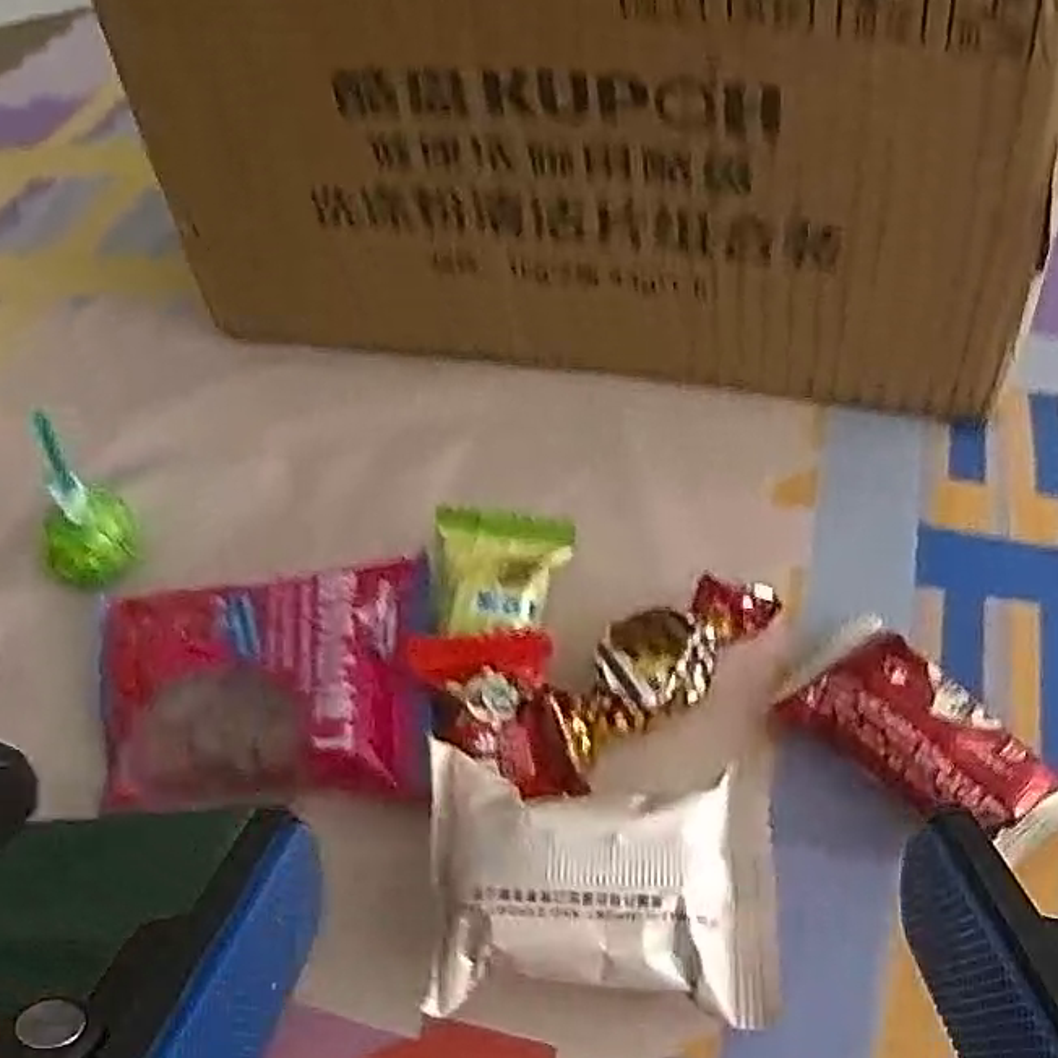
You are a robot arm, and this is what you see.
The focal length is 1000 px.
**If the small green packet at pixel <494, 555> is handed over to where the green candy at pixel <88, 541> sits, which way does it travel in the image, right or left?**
Left

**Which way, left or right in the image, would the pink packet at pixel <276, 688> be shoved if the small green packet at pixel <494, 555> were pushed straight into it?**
Left

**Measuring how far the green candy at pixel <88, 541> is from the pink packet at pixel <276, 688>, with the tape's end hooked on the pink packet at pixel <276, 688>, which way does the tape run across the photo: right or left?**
Left

